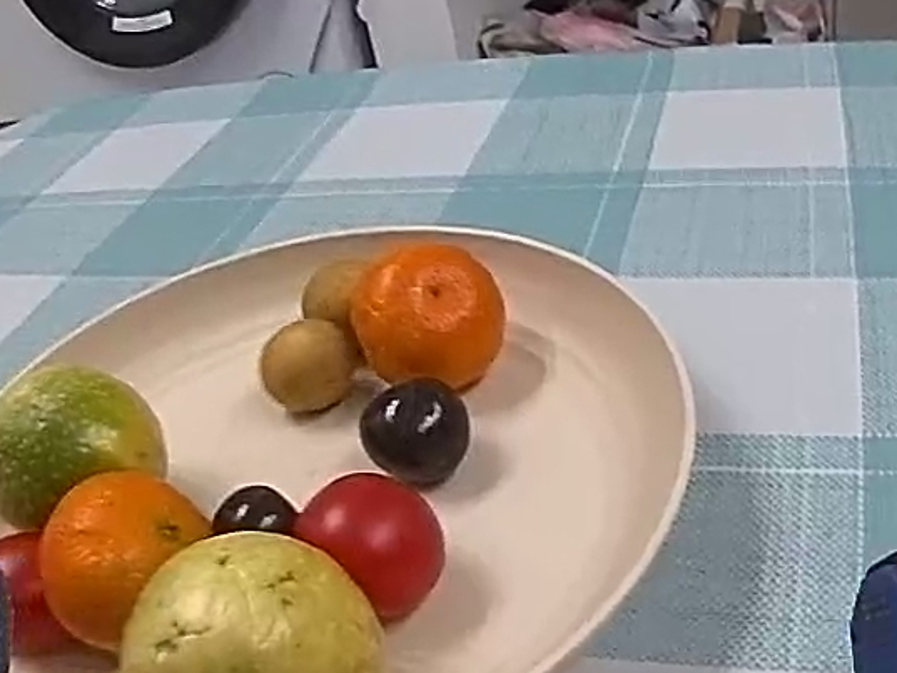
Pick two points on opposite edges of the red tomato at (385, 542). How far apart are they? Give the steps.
Real size ≈ 3.1 cm
Edge pixels: (326, 487), (433, 587)
Size in the image = sqrt((433 - 326)^2 + (587 - 487)^2) = 146 px
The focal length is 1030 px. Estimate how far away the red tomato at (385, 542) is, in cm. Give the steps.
Distance from the camera = focal length * real size / size in the image = 1030 * 3.1 / 146 = 21.9 cm
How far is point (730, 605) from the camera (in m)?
0.205
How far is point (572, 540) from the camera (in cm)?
22.7
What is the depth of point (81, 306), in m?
0.381
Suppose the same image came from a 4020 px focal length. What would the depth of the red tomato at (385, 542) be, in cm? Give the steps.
Distance from the camera = focal length * real size / size in the image = 4020 * 3.1 / 146 = 85.4 cm
